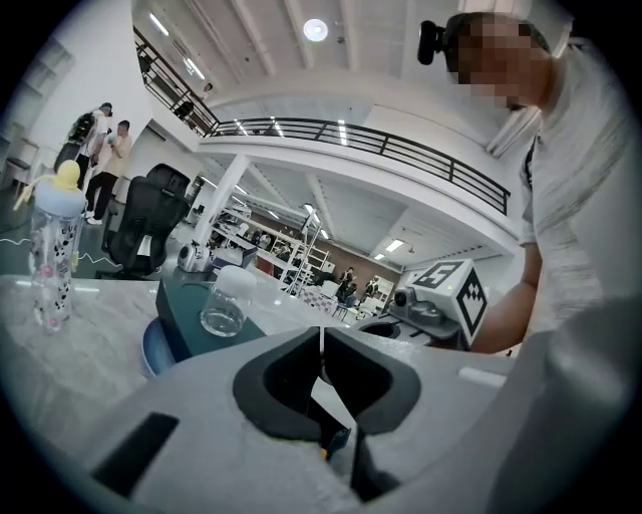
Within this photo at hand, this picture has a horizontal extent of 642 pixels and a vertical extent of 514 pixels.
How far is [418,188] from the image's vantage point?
188.6 cm

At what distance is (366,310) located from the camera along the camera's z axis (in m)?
4.97

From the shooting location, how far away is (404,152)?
2.25 meters

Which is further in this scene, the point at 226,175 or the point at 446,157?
the point at 226,175

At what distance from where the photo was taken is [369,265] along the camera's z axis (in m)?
5.23

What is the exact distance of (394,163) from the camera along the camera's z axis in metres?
1.95

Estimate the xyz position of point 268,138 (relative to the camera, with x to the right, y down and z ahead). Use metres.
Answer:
(-1.052, -2.304, 2.529)

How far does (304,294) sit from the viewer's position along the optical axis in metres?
2.66

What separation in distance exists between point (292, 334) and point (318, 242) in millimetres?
5779

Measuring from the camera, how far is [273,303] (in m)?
0.69

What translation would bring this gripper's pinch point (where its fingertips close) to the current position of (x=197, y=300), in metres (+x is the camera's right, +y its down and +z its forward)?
(-0.251, 0.041, 0.132)

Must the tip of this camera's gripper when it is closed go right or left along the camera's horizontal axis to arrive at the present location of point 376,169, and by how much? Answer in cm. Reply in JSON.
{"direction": "right", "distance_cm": 83.7}

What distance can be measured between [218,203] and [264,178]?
1948mm

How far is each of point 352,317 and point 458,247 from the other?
12.104ft

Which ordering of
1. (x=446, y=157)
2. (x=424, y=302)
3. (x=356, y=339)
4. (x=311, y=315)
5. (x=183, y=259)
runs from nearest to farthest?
(x=356, y=339) < (x=424, y=302) < (x=311, y=315) < (x=183, y=259) < (x=446, y=157)

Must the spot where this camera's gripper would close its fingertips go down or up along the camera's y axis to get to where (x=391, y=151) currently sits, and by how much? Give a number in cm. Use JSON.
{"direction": "up", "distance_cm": 190.0}

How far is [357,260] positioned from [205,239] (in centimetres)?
459.4

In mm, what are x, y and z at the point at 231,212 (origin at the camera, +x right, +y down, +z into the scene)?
(-1760, -795, 2680)

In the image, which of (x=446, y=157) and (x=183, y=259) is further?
(x=446, y=157)

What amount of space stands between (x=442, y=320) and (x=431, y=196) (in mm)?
2435

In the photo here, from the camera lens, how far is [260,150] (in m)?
2.62

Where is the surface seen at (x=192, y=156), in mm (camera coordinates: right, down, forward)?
(-4314, -3246, 3643)

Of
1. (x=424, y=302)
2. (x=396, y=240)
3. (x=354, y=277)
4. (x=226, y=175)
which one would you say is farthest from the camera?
(x=354, y=277)

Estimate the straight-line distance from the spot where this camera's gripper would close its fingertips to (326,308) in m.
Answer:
2.62

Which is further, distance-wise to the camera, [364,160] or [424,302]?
[364,160]

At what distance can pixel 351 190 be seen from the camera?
306.7 centimetres

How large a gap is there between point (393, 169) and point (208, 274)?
3.33 metres
